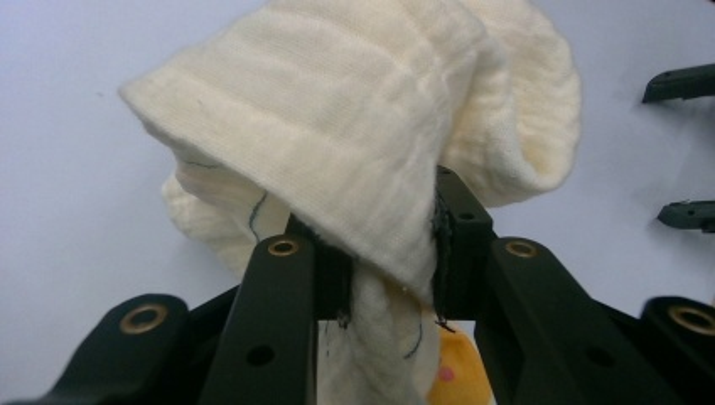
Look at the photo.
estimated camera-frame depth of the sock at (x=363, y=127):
0.08 m
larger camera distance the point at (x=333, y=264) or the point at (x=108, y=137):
the point at (x=108, y=137)
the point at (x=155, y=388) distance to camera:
0.05 m
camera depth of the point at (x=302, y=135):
0.08 m
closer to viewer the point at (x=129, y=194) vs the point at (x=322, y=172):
the point at (x=322, y=172)
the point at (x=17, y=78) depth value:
0.22 m
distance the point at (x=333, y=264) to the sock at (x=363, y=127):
0.03 m
